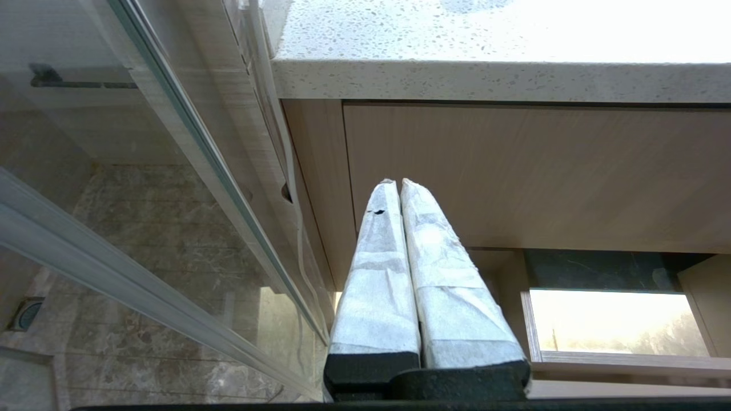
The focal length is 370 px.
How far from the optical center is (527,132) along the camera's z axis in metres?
0.366

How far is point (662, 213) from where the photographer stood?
502 mm

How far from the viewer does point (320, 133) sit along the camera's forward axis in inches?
15.20

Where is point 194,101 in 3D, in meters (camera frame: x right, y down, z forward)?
(-0.121, -0.077, 0.261)

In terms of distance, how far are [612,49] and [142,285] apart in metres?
0.369

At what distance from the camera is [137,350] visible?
88.2 cm

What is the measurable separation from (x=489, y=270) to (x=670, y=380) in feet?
1.181

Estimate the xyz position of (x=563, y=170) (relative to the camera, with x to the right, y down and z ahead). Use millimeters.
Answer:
(222, -46, 420)

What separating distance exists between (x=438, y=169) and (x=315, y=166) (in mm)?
142

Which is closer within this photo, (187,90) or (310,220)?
(187,90)

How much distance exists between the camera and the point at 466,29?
0.303m

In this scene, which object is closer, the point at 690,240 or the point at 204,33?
the point at 204,33

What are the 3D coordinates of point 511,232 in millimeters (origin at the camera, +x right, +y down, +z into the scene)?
(219, 31, 563)

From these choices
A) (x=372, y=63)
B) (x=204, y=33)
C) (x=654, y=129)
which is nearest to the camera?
(x=204, y=33)

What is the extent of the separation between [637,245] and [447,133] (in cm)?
44.1

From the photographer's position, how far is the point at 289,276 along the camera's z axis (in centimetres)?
51.7

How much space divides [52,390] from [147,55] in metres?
0.949

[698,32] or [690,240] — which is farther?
[690,240]

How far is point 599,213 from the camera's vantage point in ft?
1.661

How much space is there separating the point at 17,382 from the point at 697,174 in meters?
1.212

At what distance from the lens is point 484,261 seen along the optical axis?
696 mm

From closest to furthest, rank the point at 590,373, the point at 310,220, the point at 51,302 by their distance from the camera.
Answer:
the point at 310,220 → the point at 590,373 → the point at 51,302

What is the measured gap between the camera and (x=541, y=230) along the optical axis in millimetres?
553
